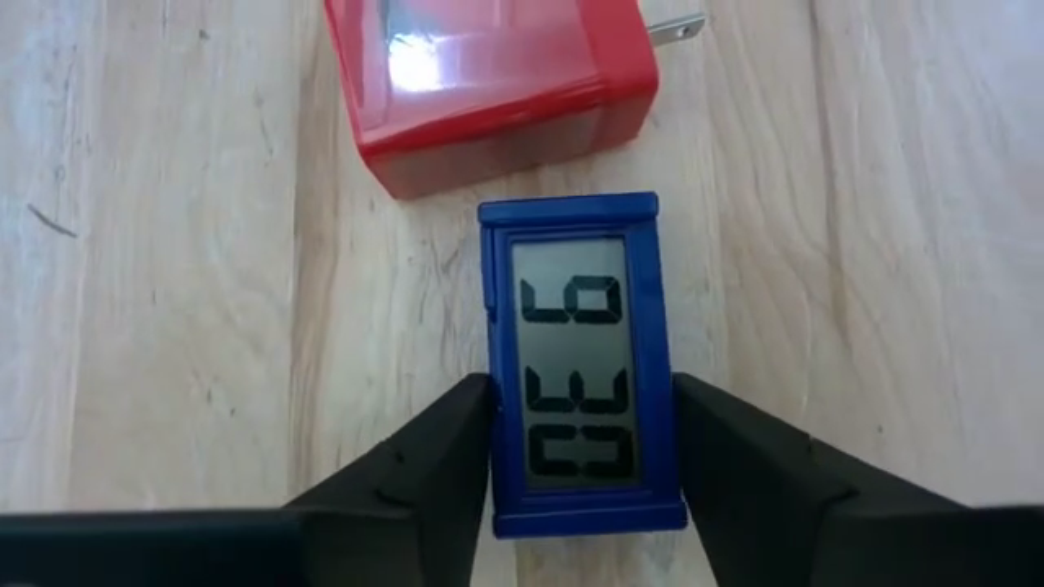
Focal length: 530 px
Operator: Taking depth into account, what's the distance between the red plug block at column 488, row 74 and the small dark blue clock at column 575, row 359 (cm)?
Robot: roughly 5.5 cm
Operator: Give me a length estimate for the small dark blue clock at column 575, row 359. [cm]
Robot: roughly 6.1 cm
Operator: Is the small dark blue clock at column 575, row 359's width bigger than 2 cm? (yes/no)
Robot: yes
